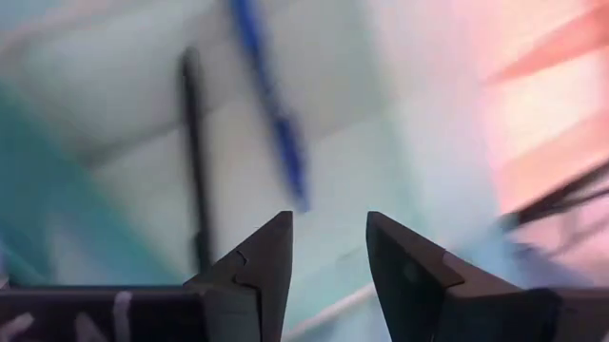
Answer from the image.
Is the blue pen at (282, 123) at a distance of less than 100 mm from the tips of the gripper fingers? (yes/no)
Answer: yes
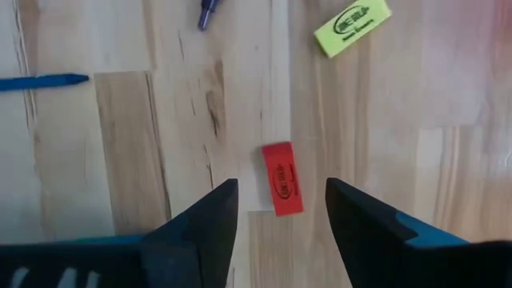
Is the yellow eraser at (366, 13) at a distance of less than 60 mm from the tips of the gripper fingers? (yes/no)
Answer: no
